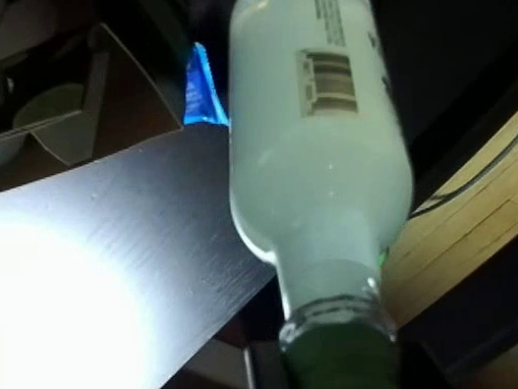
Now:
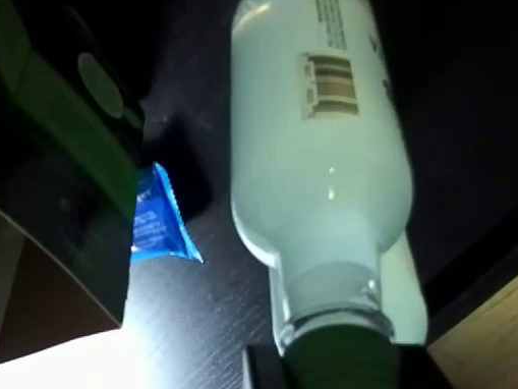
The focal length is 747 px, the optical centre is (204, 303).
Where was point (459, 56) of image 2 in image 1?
out of view
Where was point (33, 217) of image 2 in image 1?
[129, 42]
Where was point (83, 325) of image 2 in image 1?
[157, 128]
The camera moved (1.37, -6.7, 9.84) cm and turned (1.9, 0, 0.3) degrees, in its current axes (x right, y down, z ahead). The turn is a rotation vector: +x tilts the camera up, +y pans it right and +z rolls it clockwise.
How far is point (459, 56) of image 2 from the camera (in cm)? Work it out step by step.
In image 1: out of view, so can't triangulate
Depth ≈ 26.7 cm
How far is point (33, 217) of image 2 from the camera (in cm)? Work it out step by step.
In image 1: (129, 42)
Lens distortion: small
Without the rotation = (129, 42) rotated by (-1.9, 0, -0.3) degrees = (129, 70)
Disparity in y = 70 − 217 = -147 px
Pixels from centre = 70 − 303 = -233 px
Depth = (focal length × move down − pixels from centre × move ahead) / disparity = (747 × (-6.7) − (-233) × 9.84) / (-147) = (-5004.9 − (-2292.72)) / (-147) = -2712.18 / (-147) = 18.5 cm
